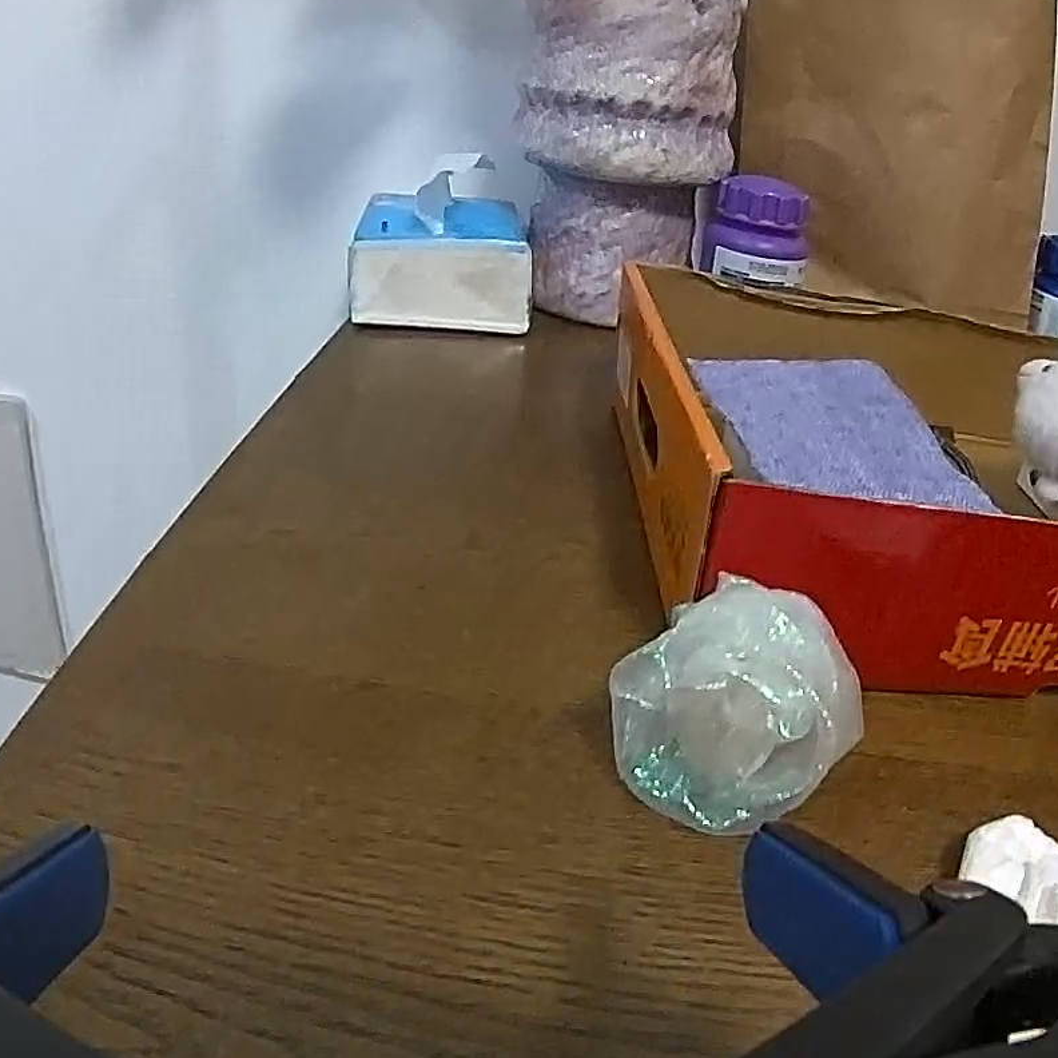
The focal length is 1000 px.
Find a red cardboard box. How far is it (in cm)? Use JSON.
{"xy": [1051, 616], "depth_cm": 27.8}
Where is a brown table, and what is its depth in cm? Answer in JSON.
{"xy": [382, 551], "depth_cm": 36.3}
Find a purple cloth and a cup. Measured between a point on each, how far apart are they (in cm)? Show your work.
Purple cloth: at (836, 421), depth: about 37.8 cm
Cup: at (732, 707), depth: about 23.1 cm
Difference in the image plane: about 13.3 cm
Depth difference = 37.8 - 23.1 = 14.7 cm
Distance = sqrt(difference in the image plane^2 + depth difference^2) = sqrt(13.3^2 + 14.7^2) = 19.8 cm
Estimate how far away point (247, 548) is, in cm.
36.2
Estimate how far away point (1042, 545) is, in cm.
26.3
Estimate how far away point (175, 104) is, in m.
0.678
